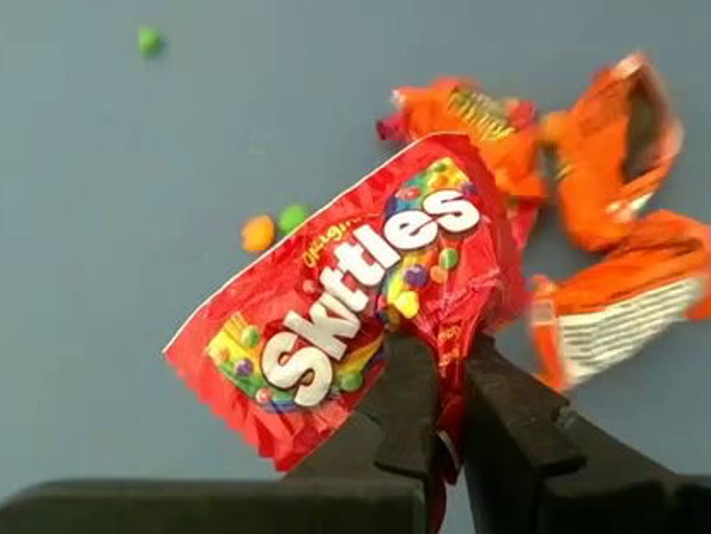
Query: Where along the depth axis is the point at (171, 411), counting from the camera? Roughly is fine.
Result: The point at (171, 411) sits about 22 centimetres away.
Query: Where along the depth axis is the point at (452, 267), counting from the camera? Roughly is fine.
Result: The point at (452, 267) sits about 10 centimetres away.
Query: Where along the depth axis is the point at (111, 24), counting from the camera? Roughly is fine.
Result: The point at (111, 24) sits about 34 centimetres away.
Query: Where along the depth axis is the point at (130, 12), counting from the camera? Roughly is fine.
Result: The point at (130, 12) sits about 34 centimetres away.
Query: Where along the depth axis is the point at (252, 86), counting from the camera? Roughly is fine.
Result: The point at (252, 86) sits about 29 centimetres away.
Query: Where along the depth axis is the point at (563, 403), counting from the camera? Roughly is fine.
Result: The point at (563, 403) sits about 7 centimetres away.
